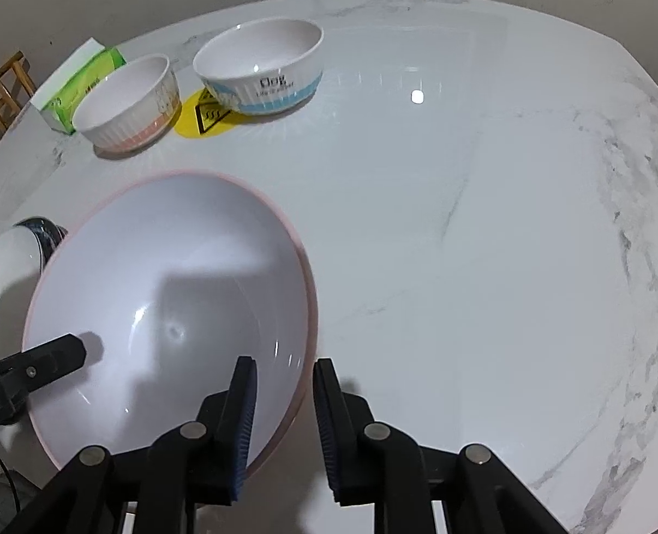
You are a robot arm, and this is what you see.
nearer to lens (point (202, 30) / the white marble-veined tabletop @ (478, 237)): white marble-veined tabletop @ (478, 237)
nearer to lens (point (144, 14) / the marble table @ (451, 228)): marble table @ (451, 228)
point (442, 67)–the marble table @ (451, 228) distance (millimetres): 200
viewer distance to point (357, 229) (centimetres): 21
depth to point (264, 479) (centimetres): 15
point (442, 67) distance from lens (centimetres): 29
